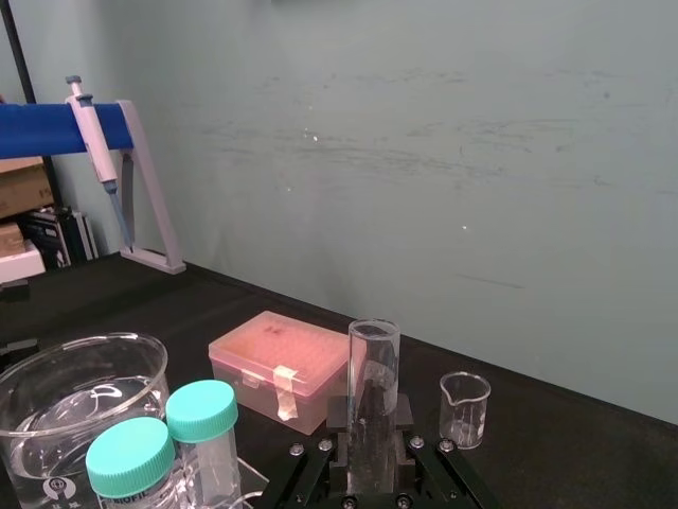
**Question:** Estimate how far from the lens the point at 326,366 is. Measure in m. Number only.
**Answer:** 0.356

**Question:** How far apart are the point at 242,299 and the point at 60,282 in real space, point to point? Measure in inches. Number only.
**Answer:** 13.0

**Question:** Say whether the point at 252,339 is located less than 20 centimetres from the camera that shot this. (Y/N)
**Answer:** N

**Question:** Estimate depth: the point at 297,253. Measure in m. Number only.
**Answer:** 0.986

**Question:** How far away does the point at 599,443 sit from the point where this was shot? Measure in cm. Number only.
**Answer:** 33.7

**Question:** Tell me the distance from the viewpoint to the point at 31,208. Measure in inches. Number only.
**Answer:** 61.5

